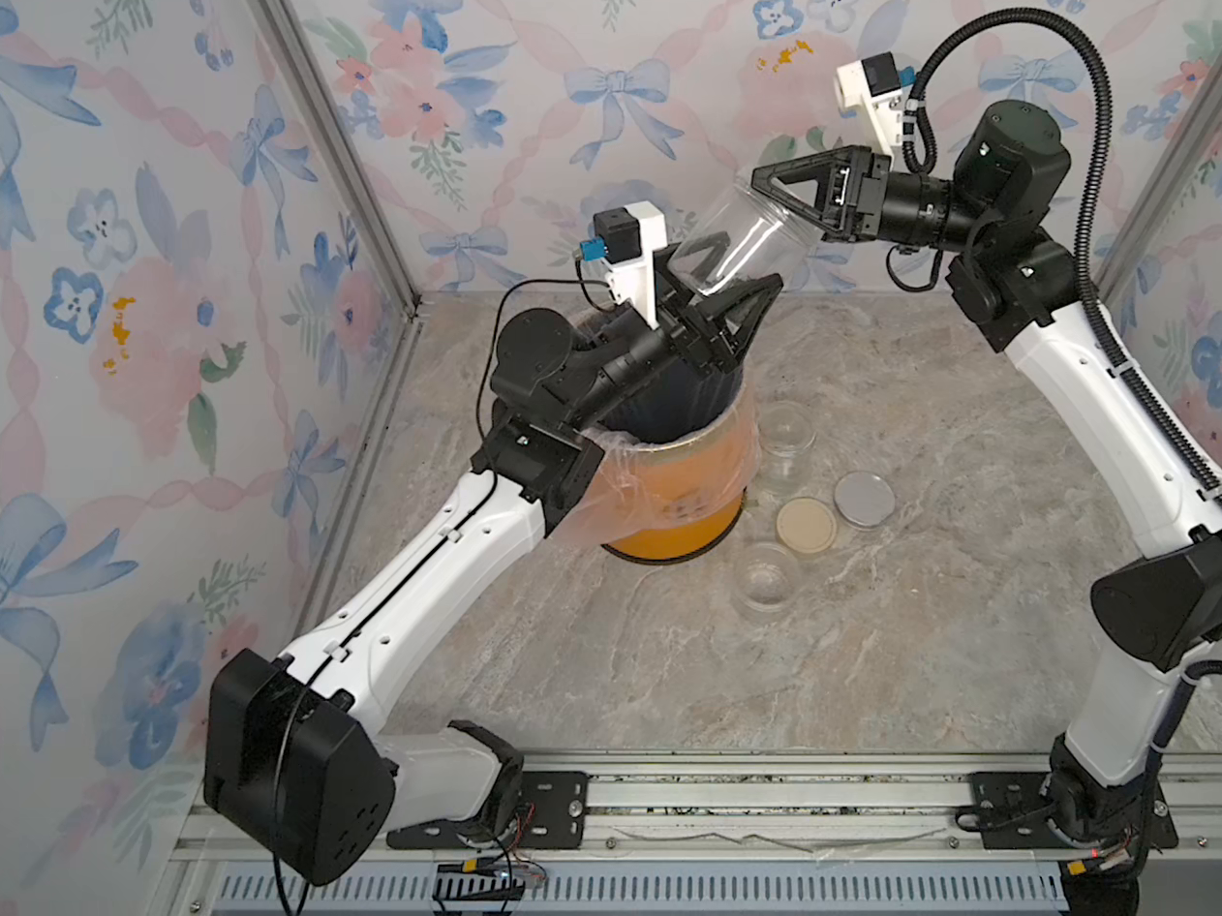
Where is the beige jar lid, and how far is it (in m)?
(804, 525), 0.958 m
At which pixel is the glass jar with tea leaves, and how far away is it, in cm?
(785, 429), 93.7 cm
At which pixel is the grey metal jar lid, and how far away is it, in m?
(860, 499), 0.992 m
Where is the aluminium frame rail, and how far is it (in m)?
(653, 833), 0.750 m
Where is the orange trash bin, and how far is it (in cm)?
(687, 501), 82.2 cm
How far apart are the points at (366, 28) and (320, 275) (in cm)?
33.4
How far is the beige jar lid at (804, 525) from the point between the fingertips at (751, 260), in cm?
46.5
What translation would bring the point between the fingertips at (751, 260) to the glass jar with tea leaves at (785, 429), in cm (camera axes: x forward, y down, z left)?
32.7, 16.8, -6.2
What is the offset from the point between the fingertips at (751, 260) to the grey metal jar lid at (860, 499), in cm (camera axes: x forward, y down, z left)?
38.2, 26.8, -16.9
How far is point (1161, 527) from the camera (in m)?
0.479
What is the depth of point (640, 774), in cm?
78.9
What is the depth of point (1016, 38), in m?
0.938
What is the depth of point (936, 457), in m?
1.044
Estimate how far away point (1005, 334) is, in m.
0.553
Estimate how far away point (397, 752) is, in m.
0.529
